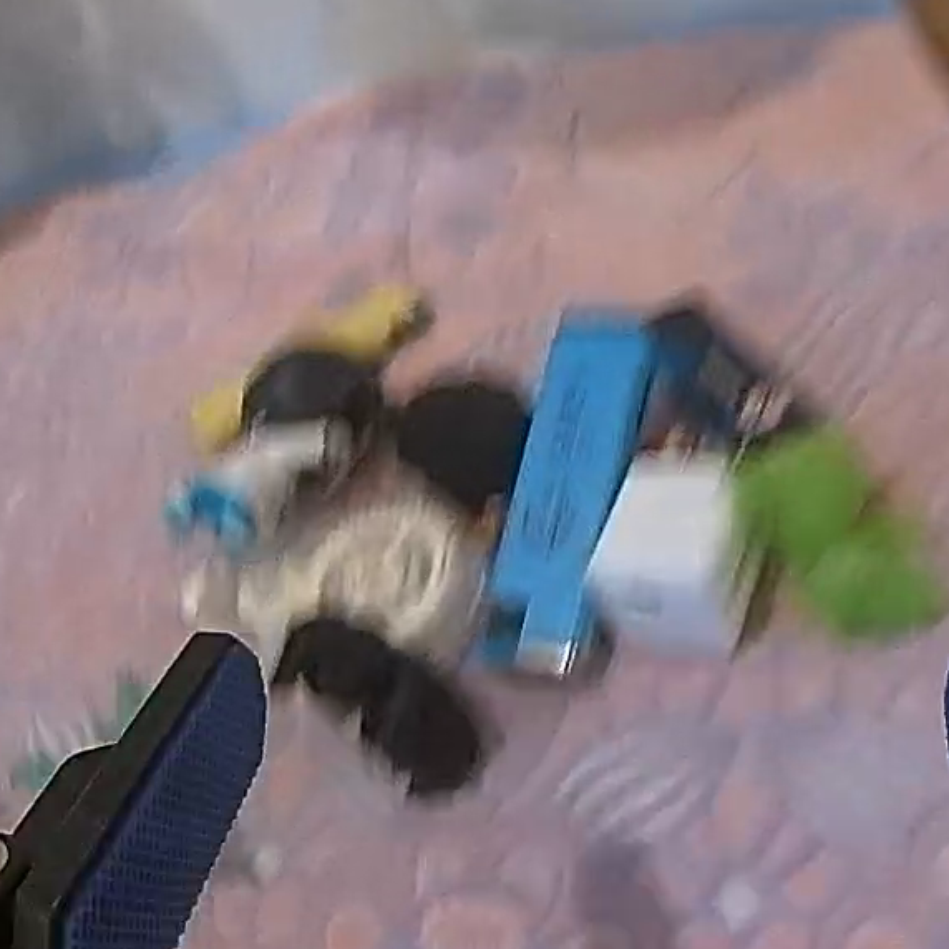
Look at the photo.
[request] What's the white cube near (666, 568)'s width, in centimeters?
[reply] roughly 3.1 centimeters
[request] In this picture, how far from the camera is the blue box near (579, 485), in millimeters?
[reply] Roughly 215 millimeters.
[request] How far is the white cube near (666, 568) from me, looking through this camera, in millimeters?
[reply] That's 188 millimeters.
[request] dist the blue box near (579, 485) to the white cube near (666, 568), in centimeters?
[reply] Just about 3.4 centimeters.
